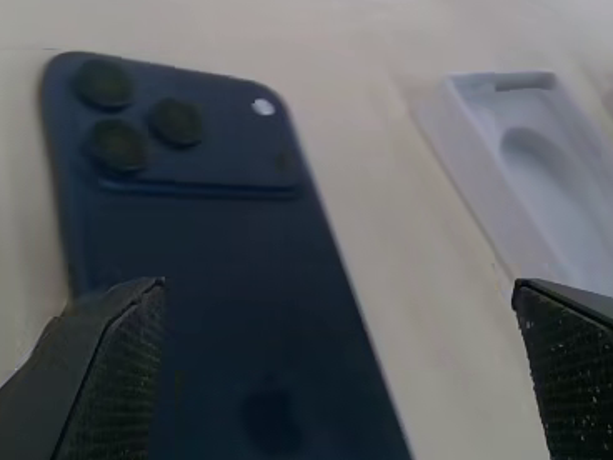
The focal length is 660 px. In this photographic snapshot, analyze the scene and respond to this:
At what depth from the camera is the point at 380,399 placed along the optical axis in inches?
6.89

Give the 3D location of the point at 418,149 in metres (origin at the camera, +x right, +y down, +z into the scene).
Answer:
(0.042, -0.030, 0.248)

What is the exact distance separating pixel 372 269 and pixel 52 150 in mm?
99

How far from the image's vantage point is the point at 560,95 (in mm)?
323

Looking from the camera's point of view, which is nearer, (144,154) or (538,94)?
(144,154)

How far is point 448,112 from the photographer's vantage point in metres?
0.254

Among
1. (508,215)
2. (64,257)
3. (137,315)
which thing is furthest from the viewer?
(508,215)

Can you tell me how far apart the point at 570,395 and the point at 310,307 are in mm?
96

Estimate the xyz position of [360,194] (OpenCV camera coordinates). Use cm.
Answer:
(1.8, -1.2, 21.7)

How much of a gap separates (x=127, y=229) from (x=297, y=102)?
9.0cm

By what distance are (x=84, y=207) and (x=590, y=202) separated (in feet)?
0.764

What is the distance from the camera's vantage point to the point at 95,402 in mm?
70

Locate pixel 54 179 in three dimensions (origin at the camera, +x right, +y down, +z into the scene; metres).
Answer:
(-0.061, -0.012, 0.158)

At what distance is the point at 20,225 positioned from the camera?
14.7cm

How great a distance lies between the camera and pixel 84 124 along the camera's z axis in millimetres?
163

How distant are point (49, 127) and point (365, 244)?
0.099 metres

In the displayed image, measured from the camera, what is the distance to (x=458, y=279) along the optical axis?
223 millimetres

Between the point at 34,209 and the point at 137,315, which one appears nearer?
the point at 137,315

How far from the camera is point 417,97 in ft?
0.874

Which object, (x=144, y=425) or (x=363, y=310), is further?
(x=363, y=310)

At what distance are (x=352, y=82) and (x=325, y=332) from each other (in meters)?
0.109

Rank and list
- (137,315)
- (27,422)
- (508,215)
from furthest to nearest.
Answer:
(508,215), (137,315), (27,422)

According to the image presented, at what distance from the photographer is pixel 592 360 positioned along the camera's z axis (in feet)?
0.267
